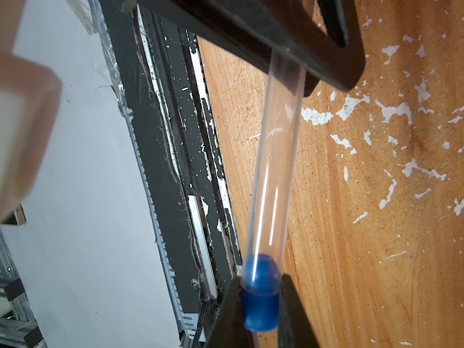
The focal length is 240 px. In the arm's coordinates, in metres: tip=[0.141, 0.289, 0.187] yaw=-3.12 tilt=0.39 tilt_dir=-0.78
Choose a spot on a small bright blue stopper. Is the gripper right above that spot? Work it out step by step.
Small bright blue stopper: pixel (260, 298)
Spot straight below the gripper: (263, 288)
Offset right in the image ≈ 0.002 m
Offset up in the image ≈ 0.006 m (measured parallel to the ground, though from here the point appears below the landing spot)
Image right, in the arm's axes = (cos(yaw), sin(yaw)) = (cos(-3.12), sin(-3.12)) = (-1.000, -0.022)
Image up, in the arm's axes = (-sin(yaw), cos(yaw)) = (0.022, -1.000)
Move = offset right × image right + offset up × image up = 0.002 × (-1.000, -0.022) + 0.006 × (0.022, -1.000) = (-0.002, -0.006) m
Target = tip + move = (0.141, 0.289) + (-0.002, -0.006) = (0.139, 0.283) m
Distance to move = √((-0.002)² + (-0.006)²) = 0.006 m
Lined up (within 0.02 m)? 0.006 < 0.02, so yes
